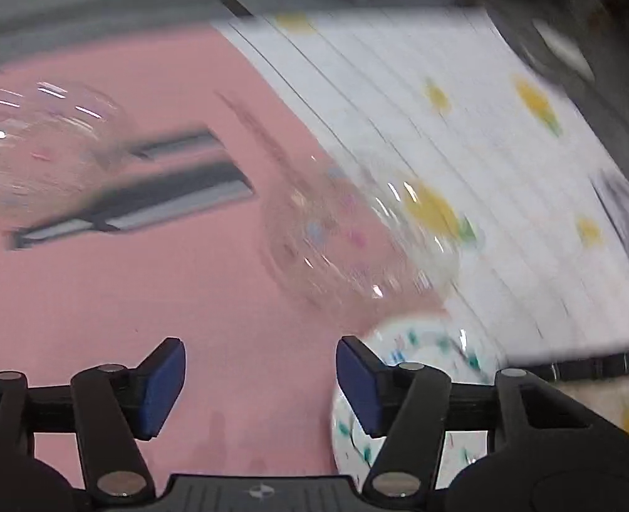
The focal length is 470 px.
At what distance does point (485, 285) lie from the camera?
13.60 inches

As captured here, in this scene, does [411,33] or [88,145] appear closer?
[88,145]

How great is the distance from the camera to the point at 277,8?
1.378 meters

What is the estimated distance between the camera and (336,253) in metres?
0.320

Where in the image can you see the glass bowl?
(39, 155)

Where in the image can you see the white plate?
(421, 351)

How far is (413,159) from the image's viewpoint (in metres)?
0.410

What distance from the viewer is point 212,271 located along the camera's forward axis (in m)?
0.284

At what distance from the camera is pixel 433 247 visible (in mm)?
351

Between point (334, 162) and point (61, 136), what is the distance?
21.8cm

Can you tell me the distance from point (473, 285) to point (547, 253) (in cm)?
10.9

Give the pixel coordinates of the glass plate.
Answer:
[358,231]

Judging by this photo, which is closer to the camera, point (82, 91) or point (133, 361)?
point (133, 361)

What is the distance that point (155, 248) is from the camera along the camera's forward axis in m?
0.280

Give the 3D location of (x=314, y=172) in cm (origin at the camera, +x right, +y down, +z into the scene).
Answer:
(0.0, -6.4, 36.0)

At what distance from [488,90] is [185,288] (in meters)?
0.470

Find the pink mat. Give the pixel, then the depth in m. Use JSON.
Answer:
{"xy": [145, 293], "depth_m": 0.261}

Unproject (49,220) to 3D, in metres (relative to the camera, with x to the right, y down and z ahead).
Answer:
(-0.170, -0.022, 0.267)

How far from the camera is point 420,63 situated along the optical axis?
1.748 feet

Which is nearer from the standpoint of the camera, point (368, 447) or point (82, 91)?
point (368, 447)

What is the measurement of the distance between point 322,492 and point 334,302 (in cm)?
23.6
